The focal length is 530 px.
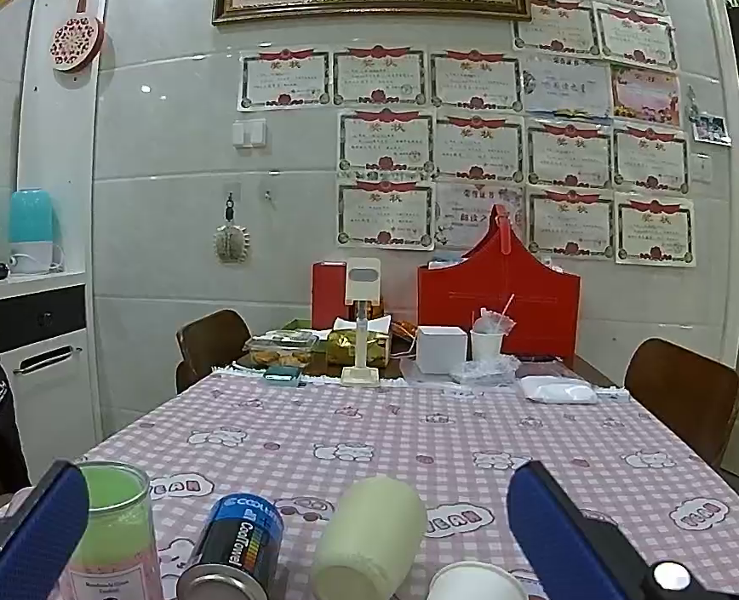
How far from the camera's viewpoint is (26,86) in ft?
4.91

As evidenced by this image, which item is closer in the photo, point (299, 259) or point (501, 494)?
point (501, 494)

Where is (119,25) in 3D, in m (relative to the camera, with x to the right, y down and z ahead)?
(-0.821, -0.959, 1.483)

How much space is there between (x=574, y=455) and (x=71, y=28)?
189.2cm

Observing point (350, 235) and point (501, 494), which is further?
point (350, 235)

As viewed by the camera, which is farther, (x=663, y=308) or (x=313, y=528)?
(x=663, y=308)

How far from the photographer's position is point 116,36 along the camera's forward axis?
4.880 feet

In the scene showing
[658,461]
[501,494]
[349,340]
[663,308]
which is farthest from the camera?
[663,308]

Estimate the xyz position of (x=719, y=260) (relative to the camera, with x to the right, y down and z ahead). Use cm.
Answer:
(110.4, -13.1, 137.7)

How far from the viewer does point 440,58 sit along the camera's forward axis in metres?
1.41

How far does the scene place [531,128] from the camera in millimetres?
1401

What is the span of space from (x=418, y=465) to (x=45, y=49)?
1.85m

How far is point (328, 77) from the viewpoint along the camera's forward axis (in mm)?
1444

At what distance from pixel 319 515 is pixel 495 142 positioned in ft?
3.94

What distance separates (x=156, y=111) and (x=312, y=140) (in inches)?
20.83

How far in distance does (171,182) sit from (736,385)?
1.57 m

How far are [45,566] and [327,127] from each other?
1490 mm

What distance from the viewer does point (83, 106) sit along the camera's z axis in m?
1.50

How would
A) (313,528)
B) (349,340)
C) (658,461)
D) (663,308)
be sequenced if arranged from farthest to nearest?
(663,308)
(349,340)
(658,461)
(313,528)

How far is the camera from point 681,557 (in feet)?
1.30

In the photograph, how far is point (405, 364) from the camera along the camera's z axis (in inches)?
44.28

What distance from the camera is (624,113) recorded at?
1.36 m

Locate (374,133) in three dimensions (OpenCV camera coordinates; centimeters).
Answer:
(2.1, -47.3, 144.9)
